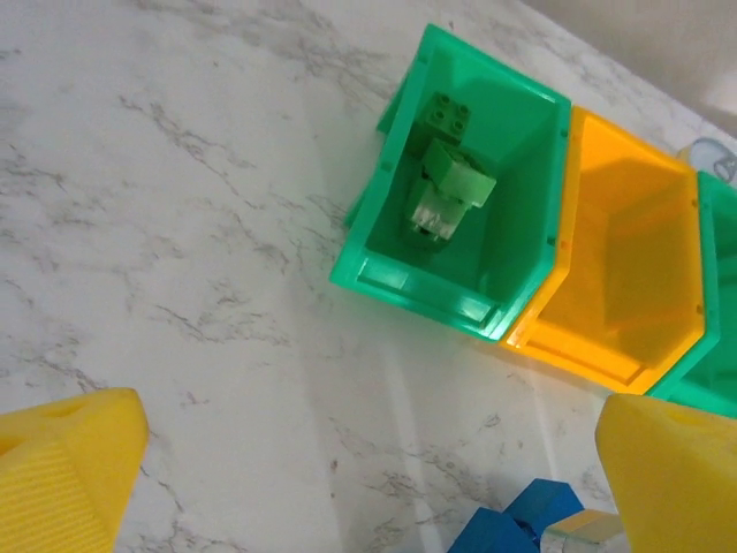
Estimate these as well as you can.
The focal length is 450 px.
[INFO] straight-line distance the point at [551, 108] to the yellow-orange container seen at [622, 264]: 14.6 cm
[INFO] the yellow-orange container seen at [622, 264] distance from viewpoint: 37.4 cm
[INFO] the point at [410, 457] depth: 28.8 cm
